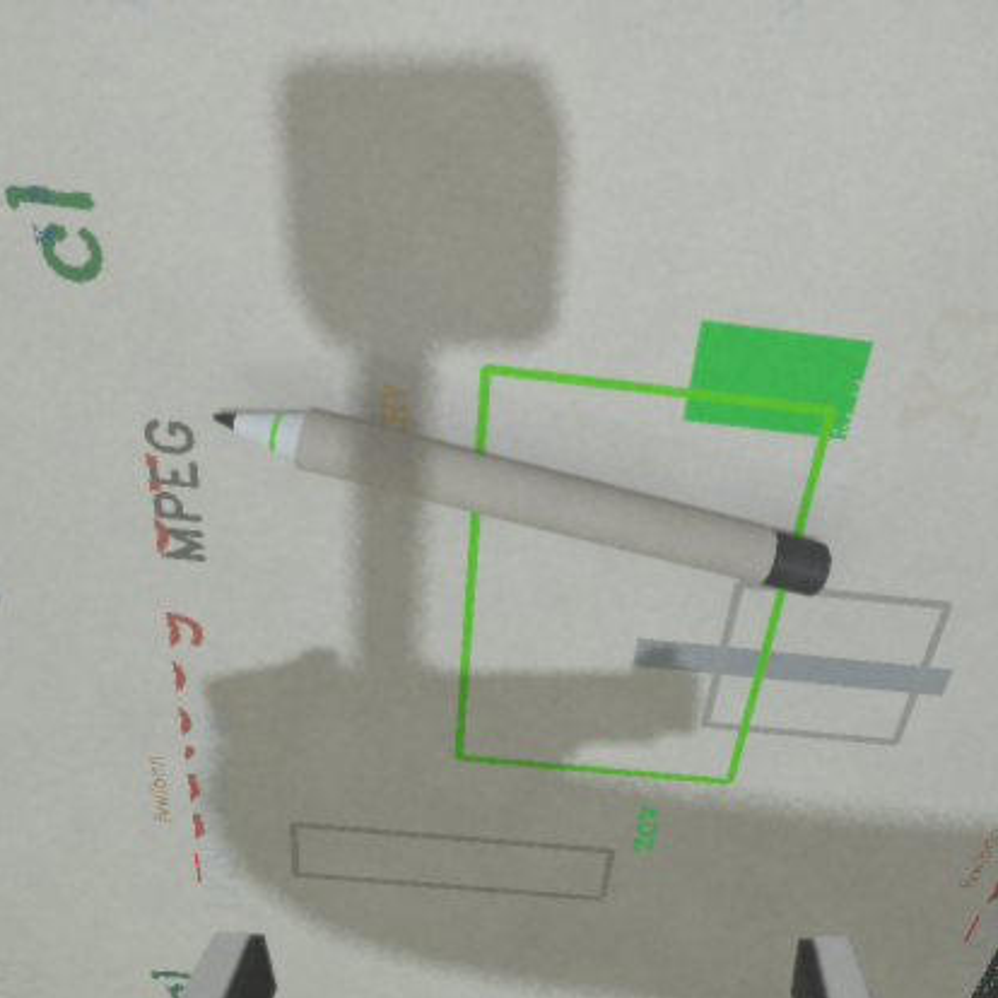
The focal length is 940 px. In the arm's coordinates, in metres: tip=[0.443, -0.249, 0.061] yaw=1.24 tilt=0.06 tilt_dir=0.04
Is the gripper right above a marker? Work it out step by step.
Marker: pixel (536, 497)
Going straight down, the gripper lands at: (553, 577)
Error right in the picture ≈ -0.002 m
Error up in the picture ≈ 0.026 m
Picture right, in the arm's axes = (cos(yaw), sin(yaw)) = (cos(1.24), sin(1.24)) = (0.325, 0.946)
Picture up, in the arm's axes = (-sin(yaw), cos(yaw)) = (-0.946, 0.325)
Move = error right · picture right + error up · picture up = -0.002 · (0.325, 0.946) + 0.026 · (-0.946, 0.325) = (-0.025, 0.007) m
New position = tip + move = (0.443, -0.249) + (-0.025, 0.007) = (0.418, -0.242) m
Distance to move = √((-0.025)² + 0.007²) = 0.026 m
Lined up (within 0.02 m)? 0.026 ≥ 0.02, so no
